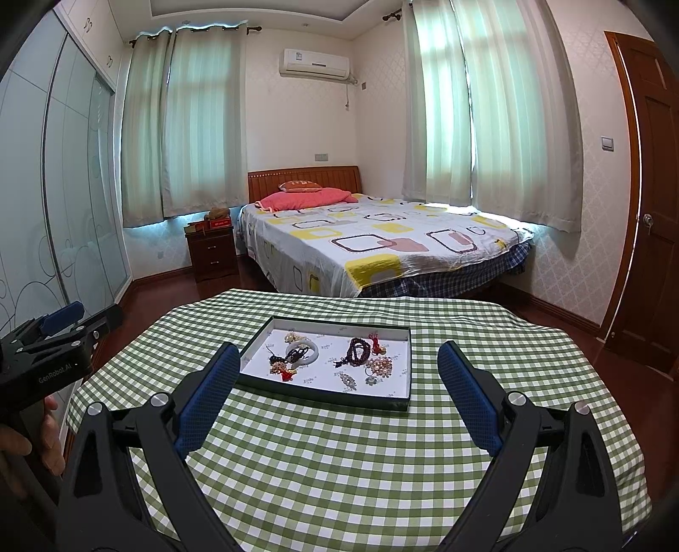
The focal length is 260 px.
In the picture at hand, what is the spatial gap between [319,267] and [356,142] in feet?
8.522

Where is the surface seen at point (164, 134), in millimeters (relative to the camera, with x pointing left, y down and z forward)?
(1678, -1334, 1825)

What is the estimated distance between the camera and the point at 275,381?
1.354 ft

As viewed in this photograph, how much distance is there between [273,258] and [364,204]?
117.5cm

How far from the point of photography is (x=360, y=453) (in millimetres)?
313

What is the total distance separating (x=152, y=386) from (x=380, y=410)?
1.525ft

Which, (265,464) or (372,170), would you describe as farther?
(372,170)

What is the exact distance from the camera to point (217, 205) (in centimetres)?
236.6

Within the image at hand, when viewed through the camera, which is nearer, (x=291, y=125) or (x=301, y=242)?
(x=301, y=242)

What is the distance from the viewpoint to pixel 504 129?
133.8cm

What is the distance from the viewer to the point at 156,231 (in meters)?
2.178

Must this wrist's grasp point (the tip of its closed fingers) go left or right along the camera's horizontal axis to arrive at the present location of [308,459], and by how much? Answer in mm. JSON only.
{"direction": "left", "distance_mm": 45}

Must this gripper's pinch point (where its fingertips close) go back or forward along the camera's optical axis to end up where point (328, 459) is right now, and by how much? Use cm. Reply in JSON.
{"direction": "forward", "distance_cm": 17.4}

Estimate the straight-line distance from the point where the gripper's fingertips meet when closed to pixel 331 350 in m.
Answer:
0.436

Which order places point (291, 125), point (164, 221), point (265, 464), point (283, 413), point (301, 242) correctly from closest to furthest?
1. point (265, 464)
2. point (283, 413)
3. point (301, 242)
4. point (164, 221)
5. point (291, 125)

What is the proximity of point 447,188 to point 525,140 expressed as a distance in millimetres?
800

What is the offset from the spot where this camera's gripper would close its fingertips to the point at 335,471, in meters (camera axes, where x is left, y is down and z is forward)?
(0.007, 0.234, 0.155)

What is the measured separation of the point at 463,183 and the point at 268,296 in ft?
5.614

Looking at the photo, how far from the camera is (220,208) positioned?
2391mm

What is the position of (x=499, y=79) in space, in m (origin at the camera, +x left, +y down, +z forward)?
(-1.135, -1.383, 1.199)

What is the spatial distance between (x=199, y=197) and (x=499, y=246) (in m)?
2.561

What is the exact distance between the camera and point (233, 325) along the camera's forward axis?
2.143 feet

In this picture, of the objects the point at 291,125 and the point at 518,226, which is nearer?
the point at 518,226

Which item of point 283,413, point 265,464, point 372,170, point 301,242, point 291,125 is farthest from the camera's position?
point 372,170

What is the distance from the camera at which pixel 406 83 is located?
1.894m

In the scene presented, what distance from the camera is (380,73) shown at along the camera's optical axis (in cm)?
228.3

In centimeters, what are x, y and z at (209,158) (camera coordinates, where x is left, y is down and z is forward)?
(129.7, -115.0, 219.5)
